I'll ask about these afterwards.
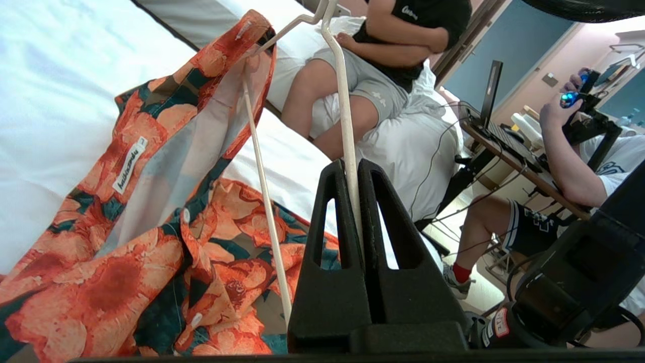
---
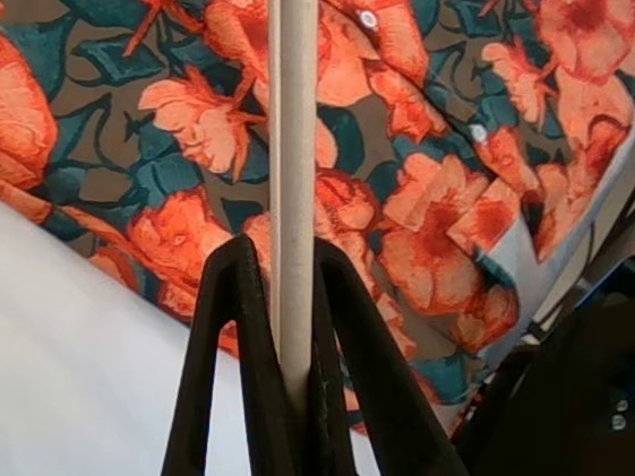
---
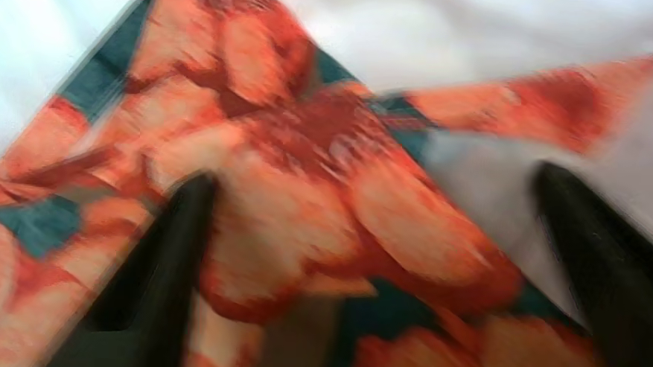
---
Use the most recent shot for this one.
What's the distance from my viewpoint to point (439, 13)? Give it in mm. 174
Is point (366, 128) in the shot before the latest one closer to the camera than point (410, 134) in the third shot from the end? Yep
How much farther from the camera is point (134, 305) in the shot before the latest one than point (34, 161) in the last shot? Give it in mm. 209
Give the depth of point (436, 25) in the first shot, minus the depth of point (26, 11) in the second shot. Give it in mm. 832
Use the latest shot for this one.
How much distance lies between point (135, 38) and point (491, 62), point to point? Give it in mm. 128
